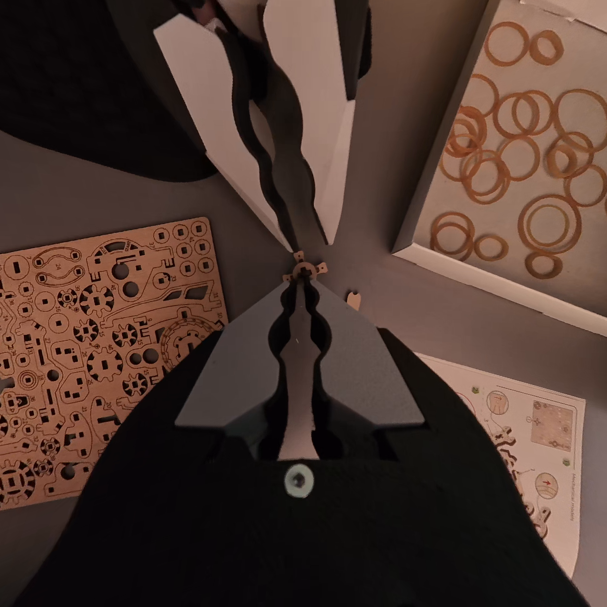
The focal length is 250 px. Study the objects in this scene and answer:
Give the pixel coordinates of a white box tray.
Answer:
(427,184)

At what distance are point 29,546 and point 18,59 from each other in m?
0.305

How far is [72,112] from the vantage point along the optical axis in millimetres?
148

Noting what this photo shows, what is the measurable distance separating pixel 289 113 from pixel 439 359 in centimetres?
19.2

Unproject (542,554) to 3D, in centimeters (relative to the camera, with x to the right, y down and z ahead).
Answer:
(4.2, 4.3, 4.4)

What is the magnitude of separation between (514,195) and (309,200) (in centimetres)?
13.6

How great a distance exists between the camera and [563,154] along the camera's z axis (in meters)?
0.169

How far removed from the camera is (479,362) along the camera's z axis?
6.82 inches

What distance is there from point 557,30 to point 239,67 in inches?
8.60

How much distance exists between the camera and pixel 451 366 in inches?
6.77

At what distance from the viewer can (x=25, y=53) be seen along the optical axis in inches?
5.76

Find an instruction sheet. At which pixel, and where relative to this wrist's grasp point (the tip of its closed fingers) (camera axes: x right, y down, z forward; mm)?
[525,443], offset (147, 105, 13)

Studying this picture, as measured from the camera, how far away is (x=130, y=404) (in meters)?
0.169

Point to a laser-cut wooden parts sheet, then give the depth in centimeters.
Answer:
(98, 328), 16.8 centimeters

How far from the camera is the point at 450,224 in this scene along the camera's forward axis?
0.169m

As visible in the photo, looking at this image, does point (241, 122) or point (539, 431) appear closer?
point (241, 122)

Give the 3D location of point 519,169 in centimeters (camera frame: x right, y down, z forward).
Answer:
(14.3, -8.9, 16.9)

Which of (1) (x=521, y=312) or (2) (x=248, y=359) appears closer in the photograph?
(2) (x=248, y=359)

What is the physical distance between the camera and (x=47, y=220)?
167 millimetres
